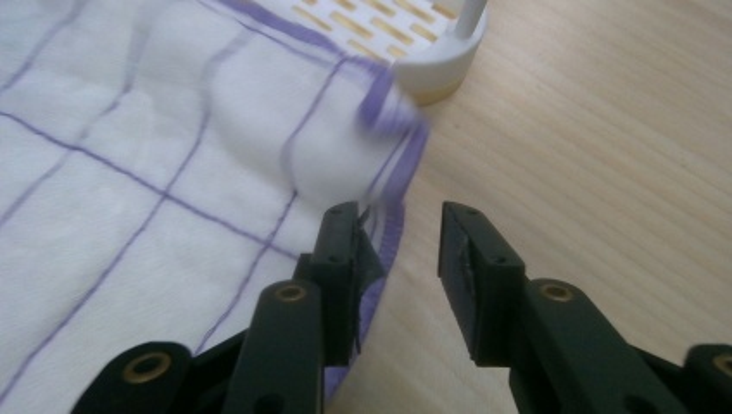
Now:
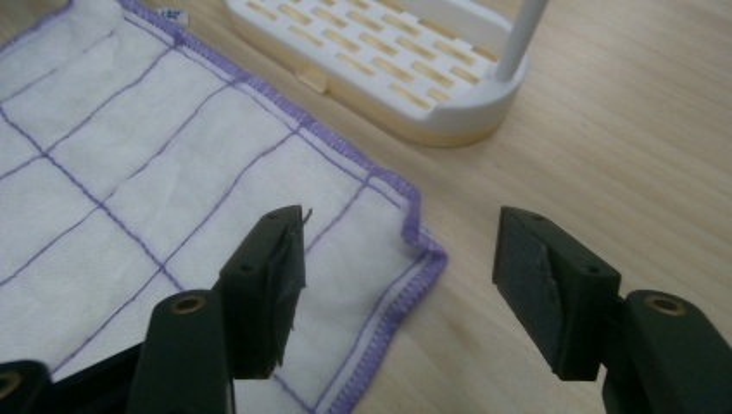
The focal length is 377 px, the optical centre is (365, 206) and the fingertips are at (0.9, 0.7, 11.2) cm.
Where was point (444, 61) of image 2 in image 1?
[404, 18]
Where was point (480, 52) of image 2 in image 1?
[440, 10]
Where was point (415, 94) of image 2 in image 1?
[374, 50]
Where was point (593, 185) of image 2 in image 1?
[545, 145]
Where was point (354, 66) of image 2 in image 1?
[312, 20]
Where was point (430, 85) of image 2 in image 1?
[389, 42]
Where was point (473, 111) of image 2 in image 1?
[433, 68]
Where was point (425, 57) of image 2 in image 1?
[384, 14]
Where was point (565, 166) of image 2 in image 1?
[520, 126]
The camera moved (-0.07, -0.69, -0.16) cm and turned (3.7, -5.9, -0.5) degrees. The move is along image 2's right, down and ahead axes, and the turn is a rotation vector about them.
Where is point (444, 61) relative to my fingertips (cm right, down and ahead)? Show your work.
Match in image 1: (404, 18)
Lens distortion: small
Without the rotation = (404, 18) rotated by (-3.7, 5.9, 0.5) degrees = (444, 45)
Parallax in y = 45 - 61 = -16 px
Pixels from centre = 45 - 206 = -161 px
Depth = (focal length × move down - pixels from centre × move ahead) / parallax = (377 × (-0.69) - (-161) × (-0.16)) / (-16) = (-260.13 - 25.76) / (-16) = -285.89 / (-16) = 17.9 cm
Right of the camera = (x - centre x) × depth / focal length = (444 - 365) × 17.9 / 377 = 3.8 cm
Down from the camera = (y - centre y) × depth / focal length = (61 - 206) × 17.9 / 377 = -6.9 cm
Offset = (right, down, depth) - fingertips = (3.8, -6.9, 17.9) - (0.9, 0.7, 11.2) = (2.9, -7.6, 6.7) cm
Would closing now pinch that exact spot? no
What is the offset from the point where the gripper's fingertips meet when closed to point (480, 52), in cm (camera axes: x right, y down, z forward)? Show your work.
Match in image 1: (440, 10)
Lens distortion: small
Without the rotation = (440, 10) rotated by (-3.7, 5.9, 0.5) degrees = (480, 36)
Parallax in y = 36 - 52 = -16 px
Pixels from centre = 36 - 206 = -170 px
Depth = (focal length × move down - pixels from centre × move ahead) / parallax = (377 × (-0.69) - (-170) × (-0.16)) / (-16) = (-260.13 - 27.2) / (-16) = -287.33 / (-16) = 18.0 cm
Right of the camera = (x - centre x) × depth / focal length = (480 - 365) × 18.0 / 377 = 5.5 cm
Down from the camera = (y - centre y) × depth / focal length = (52 - 206) × 18.0 / 377 = -7.4 cm
Offset = (right, down, depth) - fingertips = (5.5, -7.4, 18.0) - (0.9, 0.7, 11.2) = (4.6, -8.1, 6.8) cm
Would closing now pinch that exact spot? no
